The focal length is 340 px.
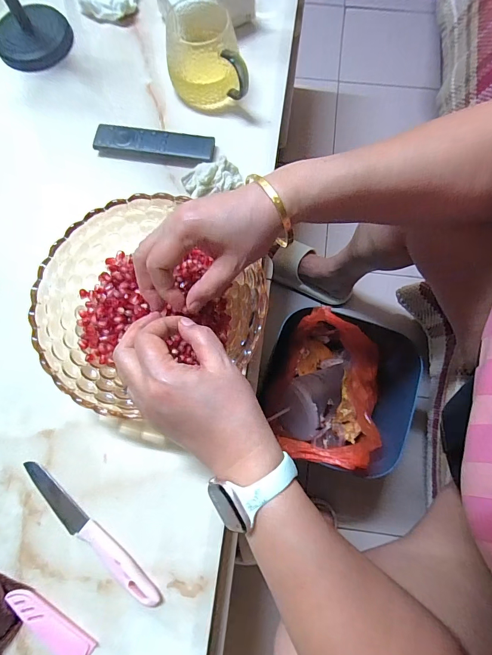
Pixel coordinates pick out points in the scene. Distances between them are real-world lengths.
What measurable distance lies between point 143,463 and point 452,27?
105.3cm

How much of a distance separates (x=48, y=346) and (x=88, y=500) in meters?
0.169

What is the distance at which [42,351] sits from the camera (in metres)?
0.335

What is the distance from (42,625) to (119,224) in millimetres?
411

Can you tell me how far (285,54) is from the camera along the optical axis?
513 millimetres

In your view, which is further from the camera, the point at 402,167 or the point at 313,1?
the point at 313,1

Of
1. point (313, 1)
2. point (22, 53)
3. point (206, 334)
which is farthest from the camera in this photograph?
point (313, 1)

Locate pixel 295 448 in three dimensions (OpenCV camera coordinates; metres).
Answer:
(0.065, 0.159, 0.448)

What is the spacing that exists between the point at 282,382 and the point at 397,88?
1008 mm

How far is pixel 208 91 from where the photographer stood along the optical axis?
1.501 ft

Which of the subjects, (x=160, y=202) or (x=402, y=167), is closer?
(x=402, y=167)

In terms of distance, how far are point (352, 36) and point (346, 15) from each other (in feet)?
0.204

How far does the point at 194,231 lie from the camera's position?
0.262m

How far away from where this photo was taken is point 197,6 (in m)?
0.421

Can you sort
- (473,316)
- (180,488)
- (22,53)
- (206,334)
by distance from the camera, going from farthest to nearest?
(22,53) → (473,316) → (180,488) → (206,334)

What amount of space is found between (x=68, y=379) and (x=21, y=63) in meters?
0.487

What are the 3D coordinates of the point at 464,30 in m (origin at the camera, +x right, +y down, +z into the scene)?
(0.453, -0.617, 0.709)

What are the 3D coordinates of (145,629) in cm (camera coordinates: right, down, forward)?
(-9.8, 29.3, 33.2)

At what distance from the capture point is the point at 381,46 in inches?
46.70

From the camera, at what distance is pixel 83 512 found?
1.177 ft

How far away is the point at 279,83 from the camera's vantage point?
54.0cm

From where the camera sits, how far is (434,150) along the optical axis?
284 millimetres

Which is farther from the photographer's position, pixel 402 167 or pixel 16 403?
pixel 16 403
